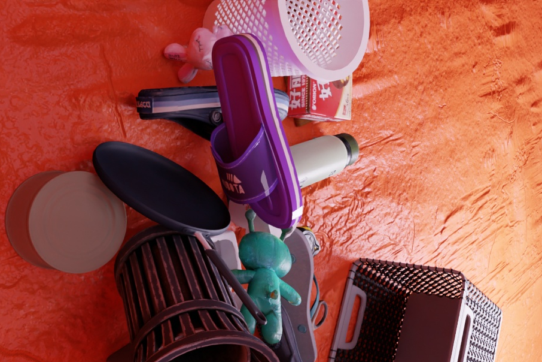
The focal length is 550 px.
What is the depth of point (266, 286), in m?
0.743
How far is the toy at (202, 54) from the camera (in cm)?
79.7
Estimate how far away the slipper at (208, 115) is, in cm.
82.3
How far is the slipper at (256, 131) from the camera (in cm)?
73.0
